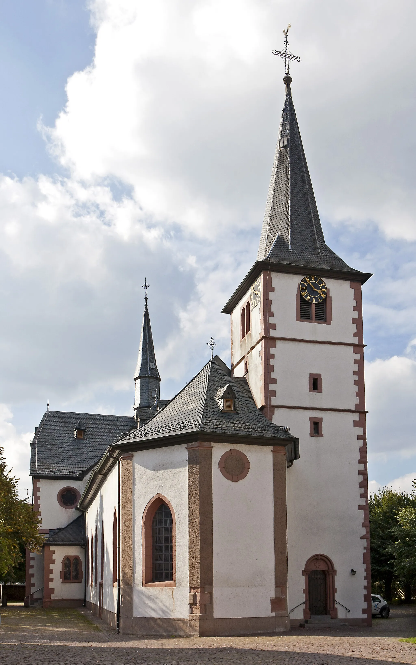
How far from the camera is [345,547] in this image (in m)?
26.0

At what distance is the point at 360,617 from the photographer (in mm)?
25406

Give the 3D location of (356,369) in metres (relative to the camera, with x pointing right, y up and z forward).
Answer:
(6.17, -1.53, 28.17)

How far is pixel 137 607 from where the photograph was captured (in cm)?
2186

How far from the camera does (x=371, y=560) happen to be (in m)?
47.8

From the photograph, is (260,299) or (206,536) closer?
(206,536)

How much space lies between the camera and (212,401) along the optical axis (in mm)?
23719

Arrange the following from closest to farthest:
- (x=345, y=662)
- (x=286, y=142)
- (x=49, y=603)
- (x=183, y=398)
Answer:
(x=345, y=662), (x=183, y=398), (x=286, y=142), (x=49, y=603)

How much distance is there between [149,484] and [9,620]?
1237 centimetres

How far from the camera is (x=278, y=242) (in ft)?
98.1

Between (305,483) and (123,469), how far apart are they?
721cm

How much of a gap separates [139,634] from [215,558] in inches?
141

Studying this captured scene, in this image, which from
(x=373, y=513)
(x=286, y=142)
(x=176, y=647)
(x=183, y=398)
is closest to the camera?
(x=176, y=647)

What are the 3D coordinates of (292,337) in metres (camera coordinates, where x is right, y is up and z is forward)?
(3.43, -0.20, 27.72)

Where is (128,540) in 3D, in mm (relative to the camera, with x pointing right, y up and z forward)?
(-2674, -6963, 22734)

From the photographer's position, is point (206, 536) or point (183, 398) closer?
point (206, 536)

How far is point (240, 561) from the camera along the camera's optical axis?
21.2m

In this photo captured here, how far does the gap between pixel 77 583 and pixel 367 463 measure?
22.9m

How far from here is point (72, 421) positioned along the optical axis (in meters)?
48.4

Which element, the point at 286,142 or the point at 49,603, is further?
the point at 49,603

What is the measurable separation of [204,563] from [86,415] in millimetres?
29812

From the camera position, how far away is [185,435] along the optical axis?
21.9m

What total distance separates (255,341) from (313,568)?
924 cm
